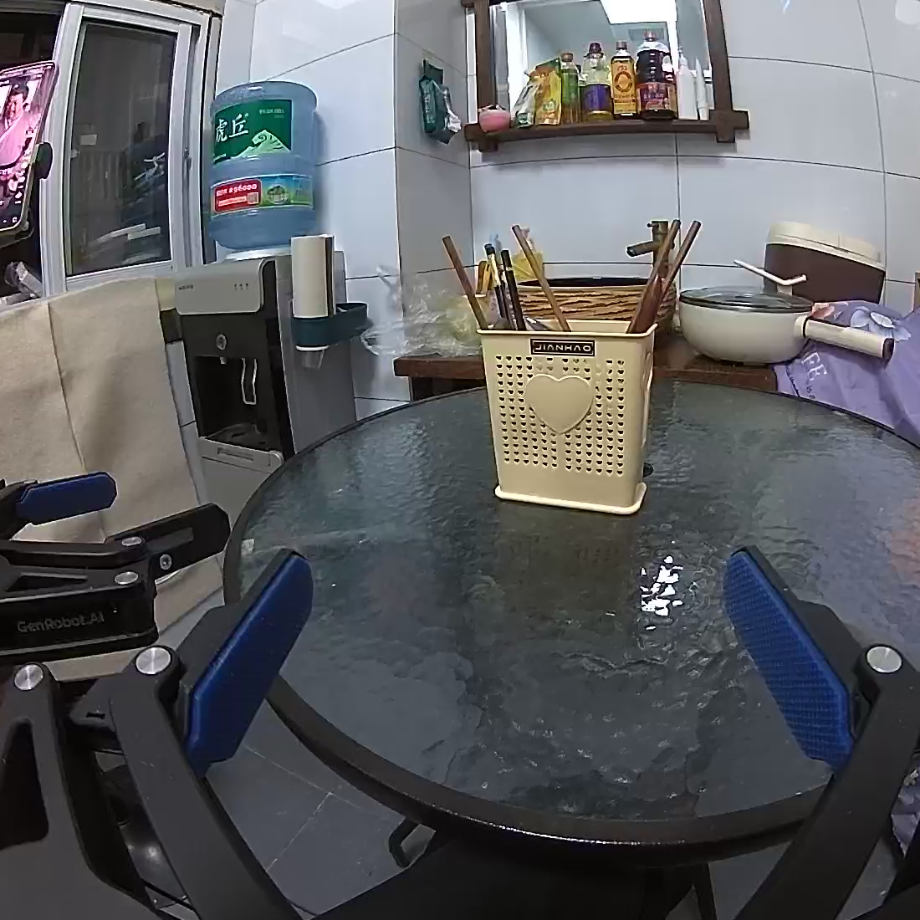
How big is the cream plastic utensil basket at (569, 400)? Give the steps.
Real size ≈ 13.4 cm
Edges: (490, 410), (646, 419)
Size in the image = √((646 − 490)² + (419 − 410)²) = 156 px
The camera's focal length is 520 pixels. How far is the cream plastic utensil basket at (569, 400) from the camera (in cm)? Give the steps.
Distance = focal length × real size / size in the image = 520 × 13.4 / 156 = 44.7 cm
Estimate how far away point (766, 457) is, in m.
0.530
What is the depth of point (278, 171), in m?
0.951
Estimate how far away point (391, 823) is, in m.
0.684
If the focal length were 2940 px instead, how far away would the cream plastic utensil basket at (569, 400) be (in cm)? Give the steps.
Distance = focal length × real size / size in the image = 2940 × 13.4 / 156 = 252.5 cm
